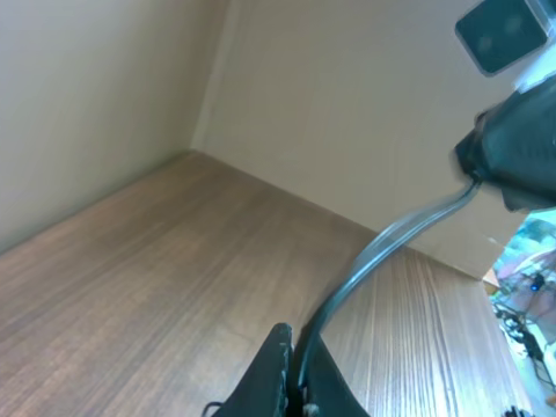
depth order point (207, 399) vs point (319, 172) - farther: point (319, 172)
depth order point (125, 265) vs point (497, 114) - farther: point (125, 265)
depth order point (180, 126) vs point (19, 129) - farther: point (180, 126)
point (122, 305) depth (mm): 490
